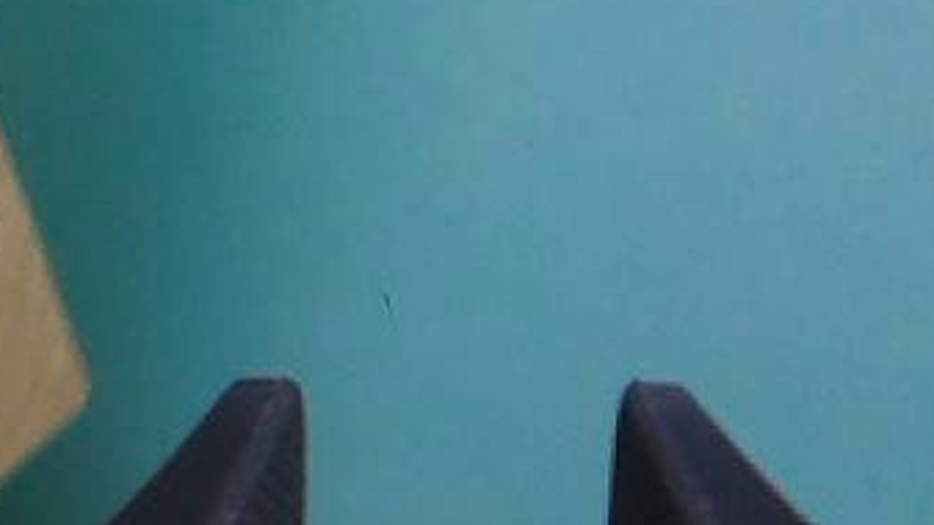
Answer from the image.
How far laterally do the gripper fingers have to travel to be aligned with the teal-green cover located at 722,153?
right by 10.2 cm
Checking: how far is the teal-green cover located at 722,153 from my camera right now?
50.7 cm
